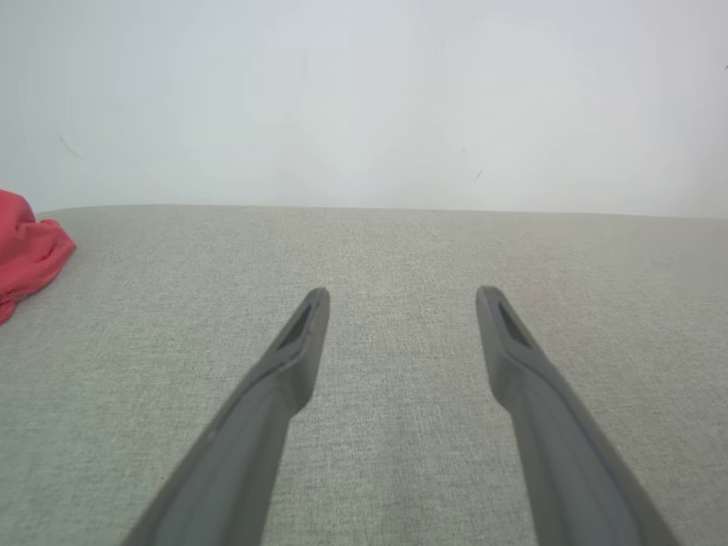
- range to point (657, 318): 24.7 cm
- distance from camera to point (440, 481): 15.6 cm
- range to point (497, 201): 59.7 cm
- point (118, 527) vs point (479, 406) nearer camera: point (118, 527)
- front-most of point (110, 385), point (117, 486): point (117, 486)
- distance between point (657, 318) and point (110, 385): 35.3 cm
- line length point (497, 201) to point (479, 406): 48.2 cm
